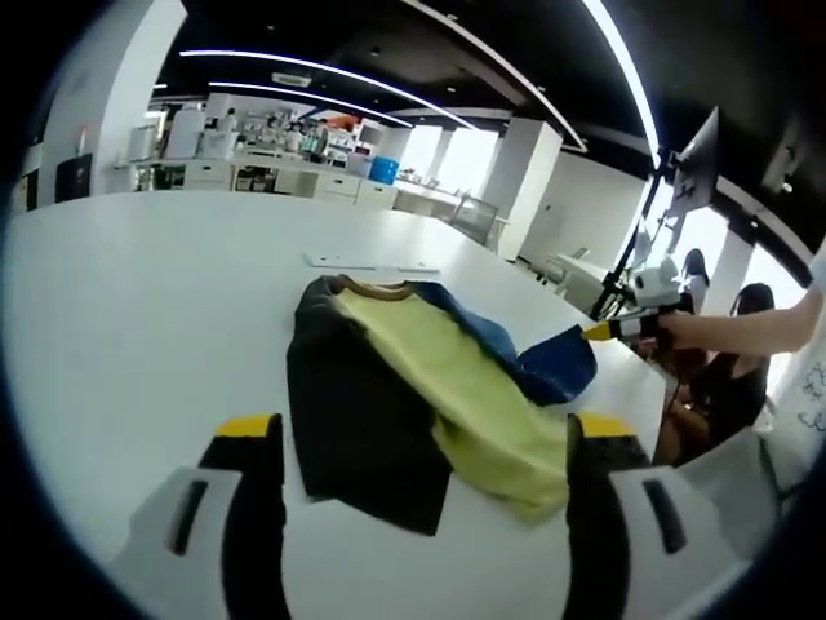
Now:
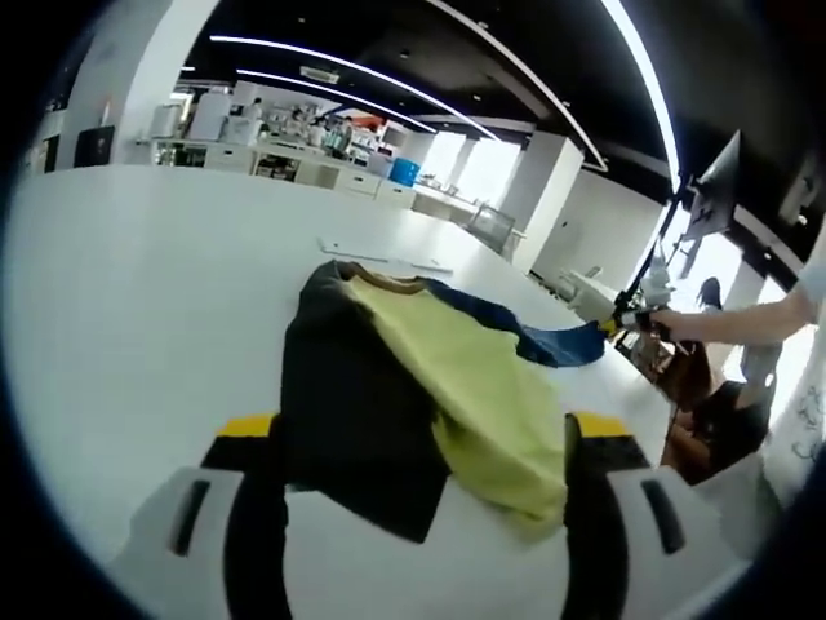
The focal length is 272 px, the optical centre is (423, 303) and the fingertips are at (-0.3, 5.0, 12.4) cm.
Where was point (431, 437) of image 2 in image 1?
[432, 439]
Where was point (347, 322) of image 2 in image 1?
[343, 338]
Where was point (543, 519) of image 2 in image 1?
[540, 506]
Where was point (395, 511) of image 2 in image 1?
[402, 508]
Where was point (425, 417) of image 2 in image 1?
[424, 423]
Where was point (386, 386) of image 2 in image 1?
[385, 397]
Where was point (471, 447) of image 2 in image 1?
[470, 446]
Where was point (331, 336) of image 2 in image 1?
[328, 352]
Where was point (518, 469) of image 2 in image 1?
[516, 463]
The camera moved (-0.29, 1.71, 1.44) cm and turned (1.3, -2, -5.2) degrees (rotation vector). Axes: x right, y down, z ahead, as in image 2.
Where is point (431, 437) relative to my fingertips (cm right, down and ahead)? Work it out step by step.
Same point in image 1: (432, 439)
Lens distortion: too large to triangulate
Depth ~ 19.8 cm
Right of the camera ~ 0.7 cm
Down from the camera ~ 10.6 cm
Offset = (right, down, depth) - fingertips = (0.7, 10.6, 19.8) - (-0.3, 5.0, 12.4) = (1.0, 5.6, 7.4) cm
If I closed now, would that point be between the fingertips? no
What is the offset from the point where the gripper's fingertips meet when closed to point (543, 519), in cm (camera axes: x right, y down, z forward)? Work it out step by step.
Same point in image 1: (540, 506)
Lens distortion: large, but it mostly cancels out here
With the camera's turn undone = (540, 506) rotated by (-1.3, 2, 5.2) degrees = (534, 530)
Shift in y = 530 - 519 = 11 px
Pixels from centre = 530 - 303 = 227 px
Depth = (focal length * move down - pixels from centre * move ahead) / shift = (272 * 1.71 - 227 * 1.44) / 11 = (465.12 - 326.88) / 11 = 138.24 / 11 = 12.6 cm
Right of the camera ~ 8.2 cm
Down from the camera ~ 14.6 cm
Offset = (right, down, depth) - fingertips = (8.2, 14.6, 12.6) - (-0.3, 5.0, 12.4) = (8.5, 9.6, 0.2) cm
If I closed now, would that point be between the fingertips? no
